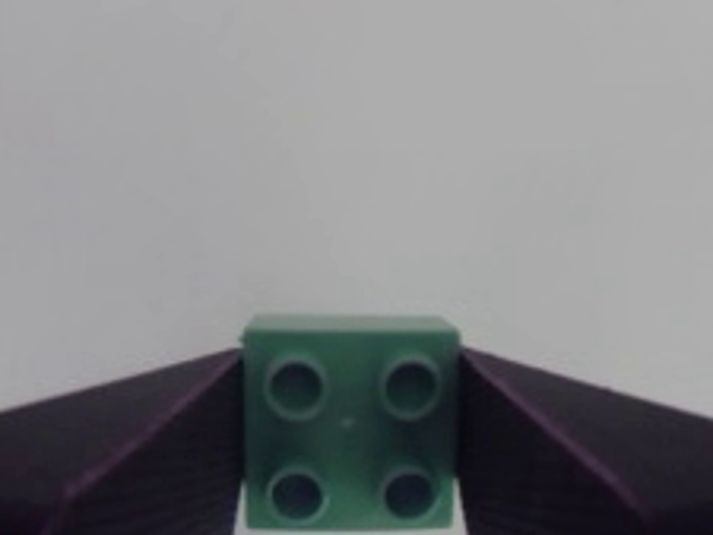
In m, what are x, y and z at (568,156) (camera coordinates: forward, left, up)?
(0.194, -0.059, 0.030)

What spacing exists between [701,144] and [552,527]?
6.81 inches

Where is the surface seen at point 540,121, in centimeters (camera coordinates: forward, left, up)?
(19.4, -5.1, 4.0)

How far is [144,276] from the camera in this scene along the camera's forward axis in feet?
0.586

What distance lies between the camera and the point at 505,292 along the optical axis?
0.189 metres

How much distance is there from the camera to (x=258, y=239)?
0.183m

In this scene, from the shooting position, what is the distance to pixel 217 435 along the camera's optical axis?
0.285 ft

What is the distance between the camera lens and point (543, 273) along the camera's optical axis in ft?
0.626

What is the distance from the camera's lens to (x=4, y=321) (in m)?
0.174

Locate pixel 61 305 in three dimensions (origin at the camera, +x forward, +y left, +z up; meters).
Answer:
(0.176, 0.076, -0.011)

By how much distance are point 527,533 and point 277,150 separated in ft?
0.441

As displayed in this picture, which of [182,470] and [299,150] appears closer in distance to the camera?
[182,470]

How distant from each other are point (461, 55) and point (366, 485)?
13.1cm

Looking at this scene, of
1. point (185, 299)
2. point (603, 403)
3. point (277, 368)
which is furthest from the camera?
point (185, 299)

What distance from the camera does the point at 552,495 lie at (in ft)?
0.207

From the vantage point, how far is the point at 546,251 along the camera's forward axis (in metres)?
0.191

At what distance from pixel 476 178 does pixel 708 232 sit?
7.5 centimetres

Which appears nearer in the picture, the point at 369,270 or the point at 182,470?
the point at 182,470

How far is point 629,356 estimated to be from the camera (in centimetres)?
19.2

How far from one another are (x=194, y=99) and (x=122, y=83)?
0.068ft

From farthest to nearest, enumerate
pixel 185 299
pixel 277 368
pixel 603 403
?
pixel 185 299, pixel 277 368, pixel 603 403

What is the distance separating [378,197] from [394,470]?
98 millimetres

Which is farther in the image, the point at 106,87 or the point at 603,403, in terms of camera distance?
the point at 106,87
